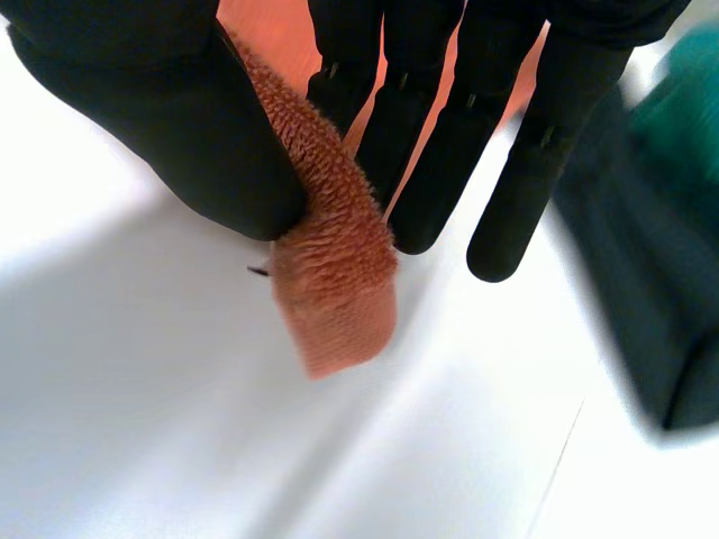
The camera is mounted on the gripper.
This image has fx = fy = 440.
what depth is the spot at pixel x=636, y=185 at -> about 24.9 cm
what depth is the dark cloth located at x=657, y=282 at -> about 24.1 cm
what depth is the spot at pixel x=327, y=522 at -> about 18.3 cm
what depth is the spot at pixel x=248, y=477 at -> about 17.4 cm
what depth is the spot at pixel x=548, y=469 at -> about 23.2 cm
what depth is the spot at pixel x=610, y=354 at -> about 26.2 cm
